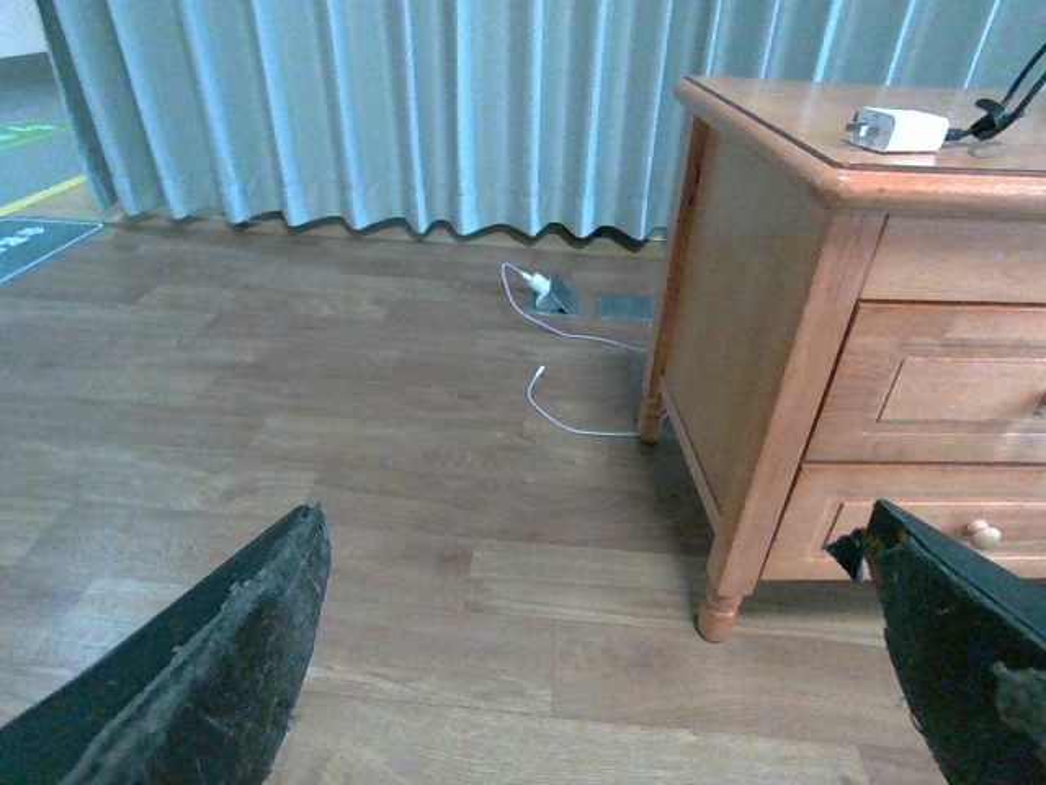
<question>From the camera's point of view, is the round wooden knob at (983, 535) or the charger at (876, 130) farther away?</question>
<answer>round wooden knob</answer>
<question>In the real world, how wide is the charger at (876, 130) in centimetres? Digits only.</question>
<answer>2.6</answer>
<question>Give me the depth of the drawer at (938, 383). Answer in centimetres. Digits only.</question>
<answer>51.0</answer>
